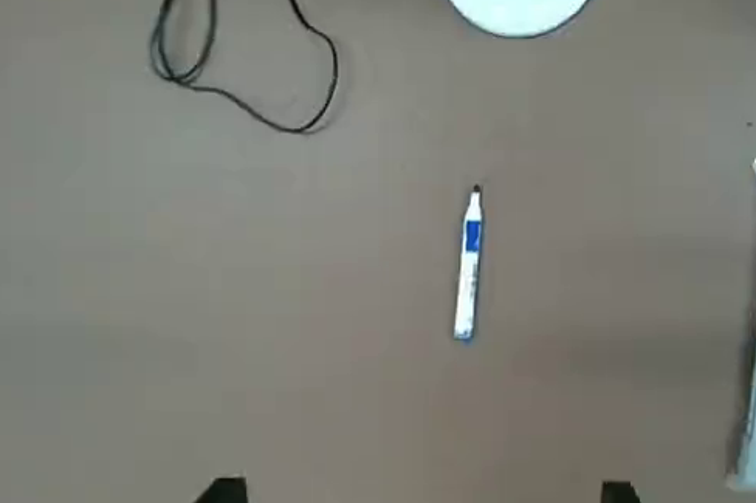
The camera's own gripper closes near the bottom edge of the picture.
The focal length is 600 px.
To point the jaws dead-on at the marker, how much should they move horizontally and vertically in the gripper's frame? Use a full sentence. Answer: Along its own axes, the gripper should go toward the marker by 1.4 centimeters to the right and 7.1 centimeters up.
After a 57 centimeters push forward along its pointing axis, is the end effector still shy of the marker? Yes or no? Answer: no
